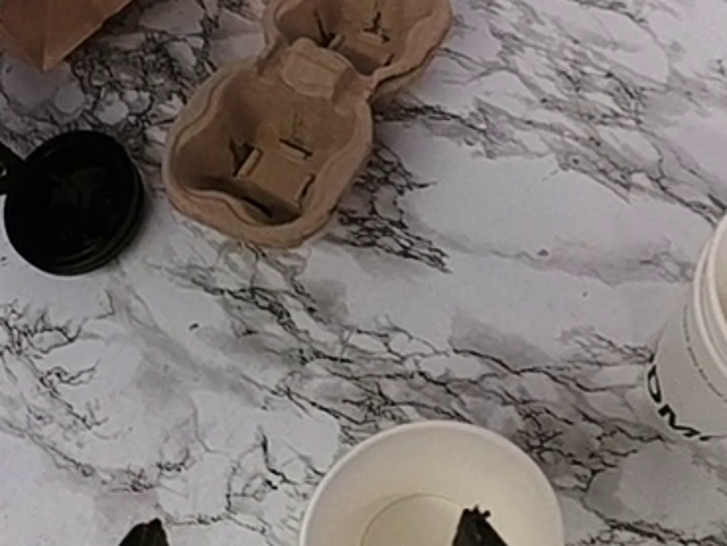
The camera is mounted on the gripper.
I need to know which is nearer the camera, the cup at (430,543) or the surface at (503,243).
The cup at (430,543).
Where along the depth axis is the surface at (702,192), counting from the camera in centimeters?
38.7 cm.
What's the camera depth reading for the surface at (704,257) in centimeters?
24.1 cm.
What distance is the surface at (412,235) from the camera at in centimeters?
38.8 cm.
